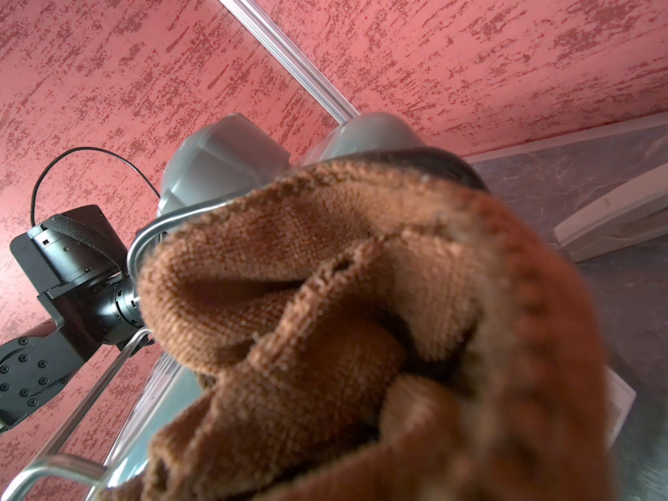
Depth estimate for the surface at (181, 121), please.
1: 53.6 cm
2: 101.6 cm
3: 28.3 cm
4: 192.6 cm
1
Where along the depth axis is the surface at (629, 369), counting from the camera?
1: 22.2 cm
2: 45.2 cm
1
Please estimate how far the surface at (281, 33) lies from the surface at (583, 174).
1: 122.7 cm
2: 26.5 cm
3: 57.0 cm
3
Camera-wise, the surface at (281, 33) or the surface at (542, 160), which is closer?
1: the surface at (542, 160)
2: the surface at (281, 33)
1
